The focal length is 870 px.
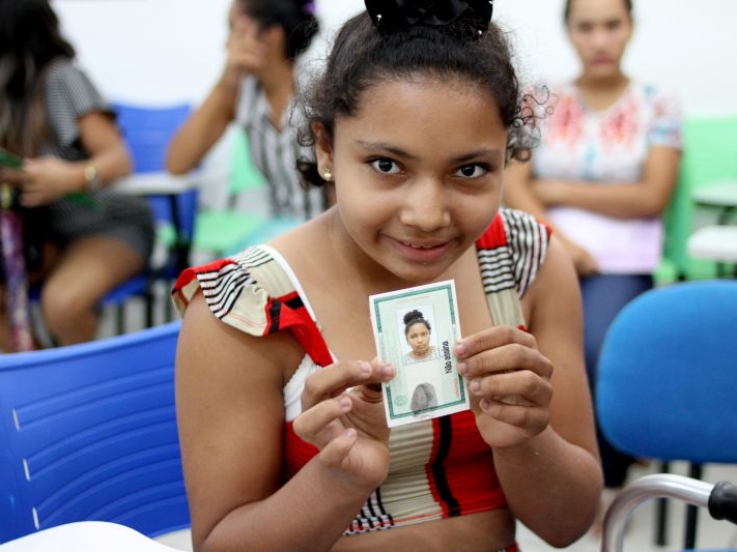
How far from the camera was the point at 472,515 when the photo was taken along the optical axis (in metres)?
1.39

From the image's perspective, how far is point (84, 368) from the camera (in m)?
1.55

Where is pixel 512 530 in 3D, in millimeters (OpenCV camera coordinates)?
(238, 420, 1438)

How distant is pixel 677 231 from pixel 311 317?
2.79m

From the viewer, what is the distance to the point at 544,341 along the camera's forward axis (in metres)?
1.46

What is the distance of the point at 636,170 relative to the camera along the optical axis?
332 cm

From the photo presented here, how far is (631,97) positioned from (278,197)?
1.46m

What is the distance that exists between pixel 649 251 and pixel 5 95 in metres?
2.56

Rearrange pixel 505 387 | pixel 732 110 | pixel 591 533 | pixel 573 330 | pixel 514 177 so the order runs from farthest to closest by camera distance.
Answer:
pixel 732 110, pixel 514 177, pixel 591 533, pixel 573 330, pixel 505 387

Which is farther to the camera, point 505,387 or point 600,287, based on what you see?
point 600,287

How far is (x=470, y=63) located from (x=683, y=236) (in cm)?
276

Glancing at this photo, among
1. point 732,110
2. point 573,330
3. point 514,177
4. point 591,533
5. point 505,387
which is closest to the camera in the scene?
point 505,387

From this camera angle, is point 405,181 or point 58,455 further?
point 58,455

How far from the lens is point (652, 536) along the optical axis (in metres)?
2.83

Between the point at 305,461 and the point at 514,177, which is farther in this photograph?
the point at 514,177

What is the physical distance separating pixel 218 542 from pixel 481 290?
0.57m

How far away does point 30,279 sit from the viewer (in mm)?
3436

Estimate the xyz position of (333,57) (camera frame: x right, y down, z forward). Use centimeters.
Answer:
(-5, -33, 131)

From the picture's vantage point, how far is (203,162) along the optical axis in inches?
166

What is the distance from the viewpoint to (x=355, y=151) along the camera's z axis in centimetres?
122

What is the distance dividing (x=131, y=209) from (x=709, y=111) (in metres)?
3.20

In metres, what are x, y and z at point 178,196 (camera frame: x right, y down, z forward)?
(-0.86, -0.36, 3.99)

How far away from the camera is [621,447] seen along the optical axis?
6.42 feet
